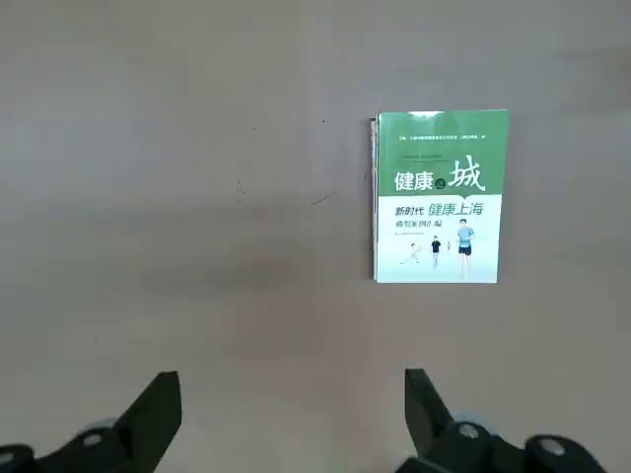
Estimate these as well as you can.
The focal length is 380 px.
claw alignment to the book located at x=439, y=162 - right: 17.4 cm and up: 11.5 cm
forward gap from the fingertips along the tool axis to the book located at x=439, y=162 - 38.0 cm
